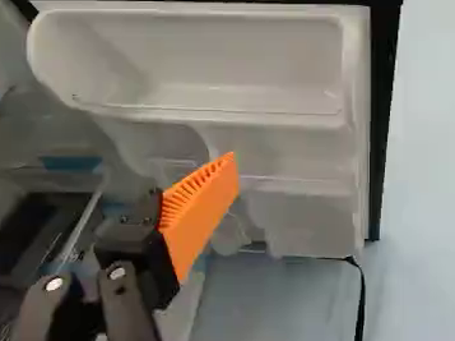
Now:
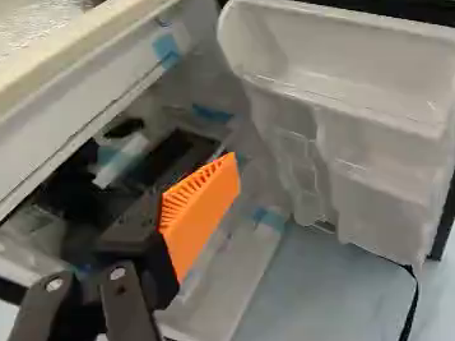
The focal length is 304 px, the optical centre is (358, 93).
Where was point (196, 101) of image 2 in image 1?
[45, 152]
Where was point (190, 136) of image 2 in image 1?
[51, 196]
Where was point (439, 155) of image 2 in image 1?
[349, 142]
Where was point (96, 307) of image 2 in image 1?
on the gripper
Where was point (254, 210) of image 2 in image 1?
hidden
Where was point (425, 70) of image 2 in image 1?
[312, 57]
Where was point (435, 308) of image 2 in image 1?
[383, 287]
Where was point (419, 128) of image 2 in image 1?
[321, 120]
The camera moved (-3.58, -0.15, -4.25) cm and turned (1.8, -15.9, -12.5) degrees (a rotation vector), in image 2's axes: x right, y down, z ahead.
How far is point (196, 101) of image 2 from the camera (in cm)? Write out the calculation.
Same point in image 1: (45, 152)
Lens distortion: too large to triangulate
Estimated depth: about 75.7 cm
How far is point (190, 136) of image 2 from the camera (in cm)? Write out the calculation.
Same point in image 1: (51, 196)
Lens distortion: too large to triangulate
Estimated depth: about 82.2 cm
